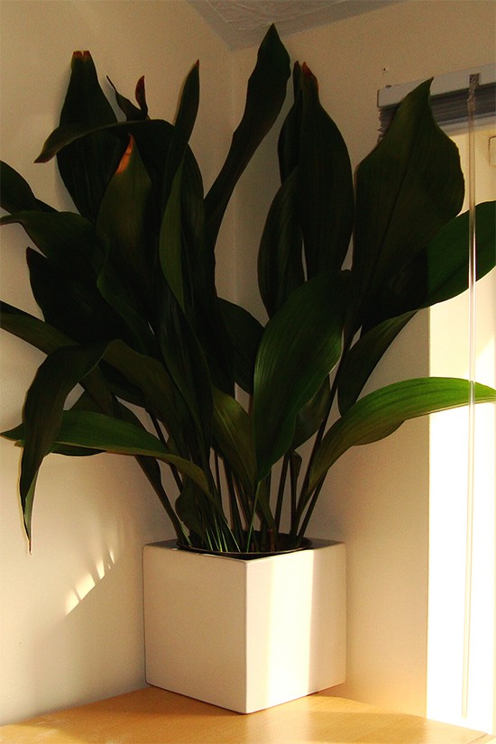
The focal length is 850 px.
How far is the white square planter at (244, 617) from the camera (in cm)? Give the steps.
Edge pixels: (144, 627), (346, 627)
Actual span: about 30.0 cm
Apparent span = 346 - 144 = 202 px
Distance = focal length * actual span / apparent span = 850 * 30.0 / 202 = 126.2 cm
